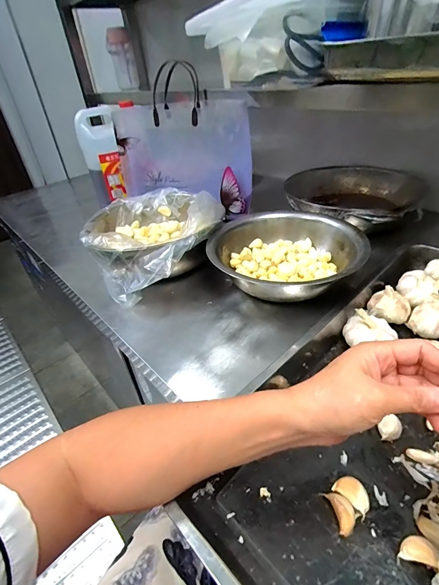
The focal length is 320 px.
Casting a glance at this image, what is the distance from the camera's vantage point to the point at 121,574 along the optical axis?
51.4cm

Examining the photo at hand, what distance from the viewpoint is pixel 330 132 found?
1106 millimetres

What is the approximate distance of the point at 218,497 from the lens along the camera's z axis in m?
0.323

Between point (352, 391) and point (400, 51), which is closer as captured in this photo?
point (352, 391)

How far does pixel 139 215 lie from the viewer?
76.5 cm

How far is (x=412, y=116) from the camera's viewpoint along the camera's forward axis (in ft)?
3.605

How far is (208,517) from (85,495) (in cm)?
12.1

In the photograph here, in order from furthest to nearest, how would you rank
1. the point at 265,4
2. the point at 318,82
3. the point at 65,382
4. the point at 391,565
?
the point at 65,382, the point at 318,82, the point at 265,4, the point at 391,565

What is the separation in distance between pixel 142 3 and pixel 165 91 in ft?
2.450

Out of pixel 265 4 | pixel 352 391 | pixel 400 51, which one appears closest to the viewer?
pixel 352 391

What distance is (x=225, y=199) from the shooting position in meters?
0.829

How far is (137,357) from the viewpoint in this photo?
609 millimetres

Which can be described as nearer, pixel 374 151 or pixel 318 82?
pixel 318 82

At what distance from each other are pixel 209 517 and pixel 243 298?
0.365 m

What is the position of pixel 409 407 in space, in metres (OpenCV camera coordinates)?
(0.144, 0.087, 0.242)

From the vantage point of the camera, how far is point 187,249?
579mm

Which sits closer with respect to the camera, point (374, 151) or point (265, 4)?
point (265, 4)

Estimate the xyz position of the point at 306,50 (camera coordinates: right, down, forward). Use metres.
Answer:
(0.157, -0.437, 0.573)

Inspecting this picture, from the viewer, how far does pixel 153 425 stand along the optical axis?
0.911 ft

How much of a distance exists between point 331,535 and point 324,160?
3.817 ft

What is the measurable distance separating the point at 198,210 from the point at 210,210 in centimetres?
3.6

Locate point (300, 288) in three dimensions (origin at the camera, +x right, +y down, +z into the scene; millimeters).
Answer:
(129, -7, 504)

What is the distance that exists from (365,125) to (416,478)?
45.07 inches
